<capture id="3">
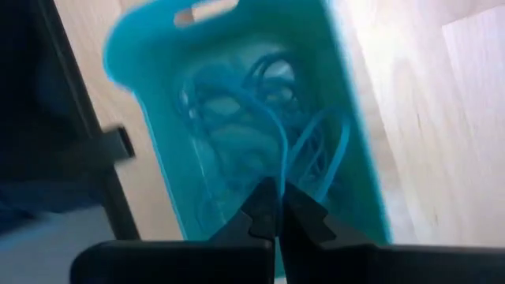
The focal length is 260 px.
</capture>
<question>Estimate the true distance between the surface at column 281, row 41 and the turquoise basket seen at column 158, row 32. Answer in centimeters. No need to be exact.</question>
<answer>Roughly 7 centimetres in a straight line.</answer>
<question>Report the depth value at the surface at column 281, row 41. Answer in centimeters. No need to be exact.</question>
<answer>16 centimetres from the camera.</answer>
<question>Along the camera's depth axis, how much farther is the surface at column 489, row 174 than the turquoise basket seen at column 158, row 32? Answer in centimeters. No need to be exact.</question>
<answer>Looks like 3 centimetres.</answer>
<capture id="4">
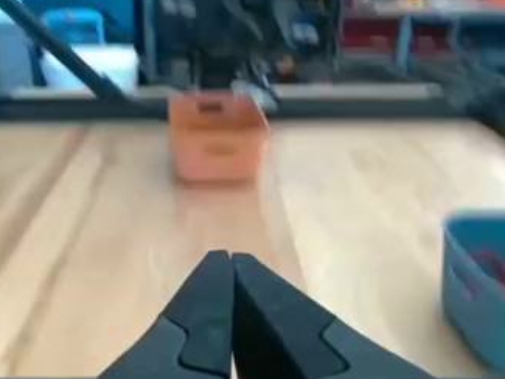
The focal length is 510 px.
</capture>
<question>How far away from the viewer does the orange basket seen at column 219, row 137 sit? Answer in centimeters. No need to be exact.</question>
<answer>50 centimetres.</answer>
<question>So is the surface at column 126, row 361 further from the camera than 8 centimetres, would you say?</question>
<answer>no</answer>
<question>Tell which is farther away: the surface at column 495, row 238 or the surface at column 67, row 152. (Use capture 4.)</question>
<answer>The surface at column 67, row 152 is deeper.</answer>
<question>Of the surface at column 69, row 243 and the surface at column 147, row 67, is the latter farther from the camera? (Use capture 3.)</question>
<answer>no</answer>
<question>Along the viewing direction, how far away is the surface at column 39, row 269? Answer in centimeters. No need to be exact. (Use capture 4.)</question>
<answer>38 centimetres.</answer>
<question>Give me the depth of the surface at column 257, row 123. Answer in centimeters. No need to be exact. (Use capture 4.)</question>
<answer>About 58 centimetres from the camera.</answer>
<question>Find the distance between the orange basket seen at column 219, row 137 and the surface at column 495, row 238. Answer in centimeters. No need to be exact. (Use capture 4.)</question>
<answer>About 25 centimetres apart.</answer>
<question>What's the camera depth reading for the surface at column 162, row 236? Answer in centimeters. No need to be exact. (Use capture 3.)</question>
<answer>About 19 centimetres.</answer>
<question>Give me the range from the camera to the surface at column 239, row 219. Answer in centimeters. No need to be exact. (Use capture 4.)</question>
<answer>I'd estimate 47 centimetres.</answer>
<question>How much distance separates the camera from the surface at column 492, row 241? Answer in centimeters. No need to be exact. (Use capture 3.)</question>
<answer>Somewhere near 16 centimetres.</answer>
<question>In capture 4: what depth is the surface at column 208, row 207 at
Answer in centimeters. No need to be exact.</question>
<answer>49 centimetres from the camera.</answer>
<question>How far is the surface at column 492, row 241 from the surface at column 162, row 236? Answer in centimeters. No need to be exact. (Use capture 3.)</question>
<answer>~22 centimetres</answer>
